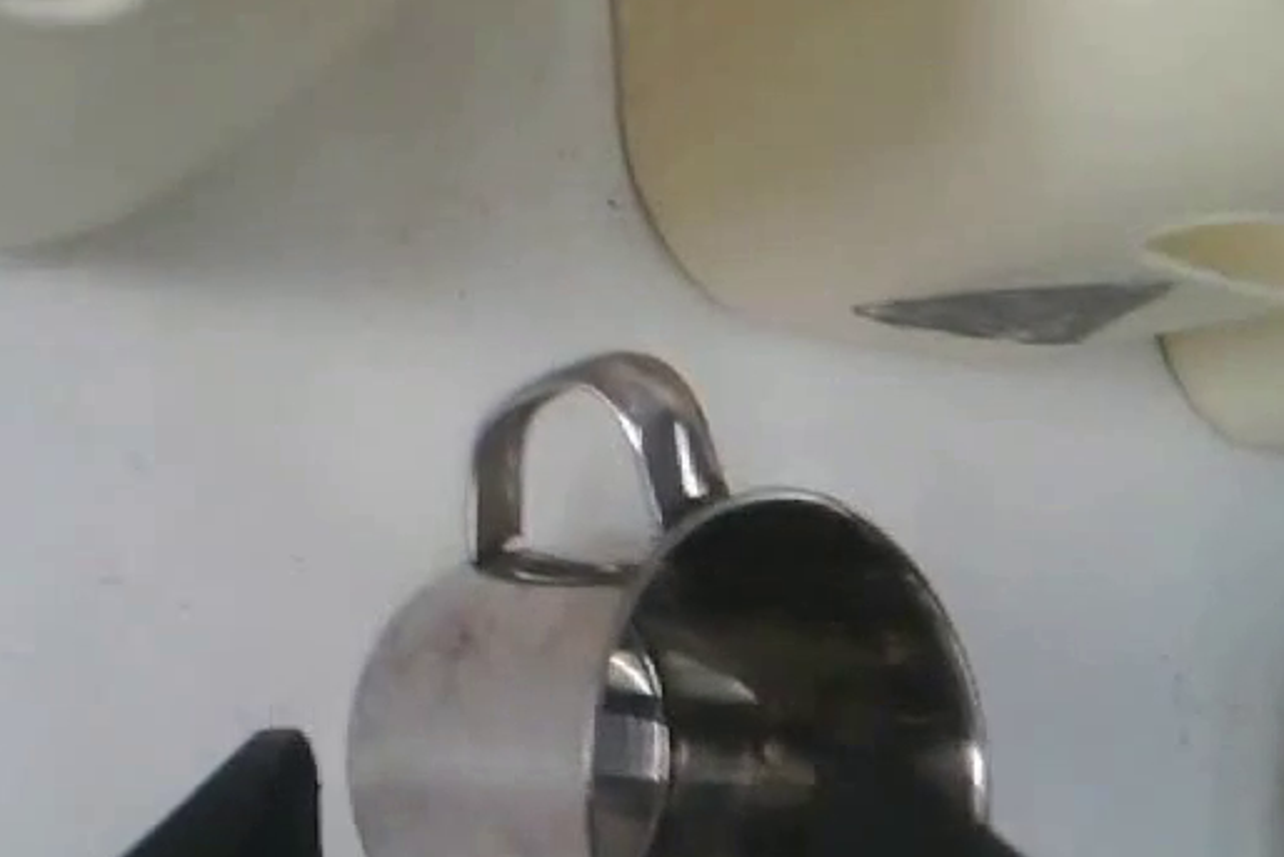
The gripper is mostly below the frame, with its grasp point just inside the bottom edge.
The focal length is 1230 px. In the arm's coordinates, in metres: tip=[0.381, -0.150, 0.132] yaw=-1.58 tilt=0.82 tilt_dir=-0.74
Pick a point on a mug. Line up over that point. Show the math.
Mug: pixel (573, 775)
Going straight down, the gripper lands at: (157, 793)
Error right in the image ≈ 0.032 m
Error up in the image ≈ 0.003 m
Image right, in the arm's axes = (cos(yaw), sin(yaw)) = (cos(-1.58), sin(-1.58)) = (-0.009, -1.000)
Image up, in the arm's axes = (-sin(yaw), cos(yaw)) = (1.000, -0.009)
Move = error right * image right + error up * image up = 0.032 * (-0.009, -1.000) + 0.003 * (1.000, -0.009) = (0.003, -0.032) m
Goal = tip + move = (0.381, -0.150) + (0.003, -0.032) = (0.384, -0.182) m
Distance to move = sqrt(0.003^2 + (-0.032)^2) = 0.032 m
Lined up already (within 0.02 m)? 0.032 >= 0.02, so no
